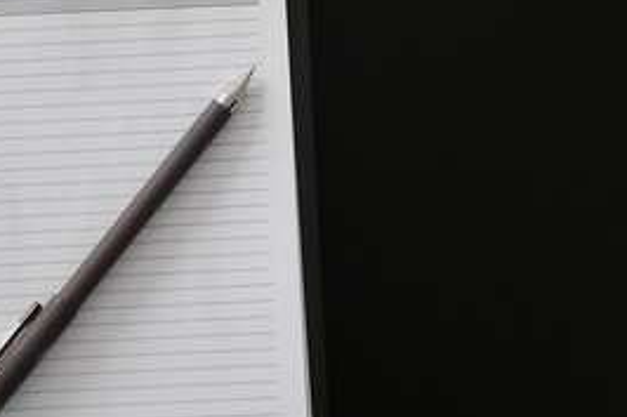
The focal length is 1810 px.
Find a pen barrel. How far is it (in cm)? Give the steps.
Pixel: (144, 203)
Endpoints: (67, 302), (222, 107)
Apparent size = sqrt((222 - 67)**2 + (302 - 107)**2) = 249 px
Physical size ~ 8.3 cm
Distance = focal length * physical size / apparent size = 1810 * 8.3 / 249 = 60.3 cm
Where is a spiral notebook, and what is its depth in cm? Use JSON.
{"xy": [31, 206], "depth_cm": 60.9}
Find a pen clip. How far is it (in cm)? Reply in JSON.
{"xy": [8, 345], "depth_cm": 60.0}
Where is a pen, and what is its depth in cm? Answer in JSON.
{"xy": [97, 262], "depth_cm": 59.8}
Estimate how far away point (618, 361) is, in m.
0.601
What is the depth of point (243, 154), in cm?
61.0
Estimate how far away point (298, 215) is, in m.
0.606
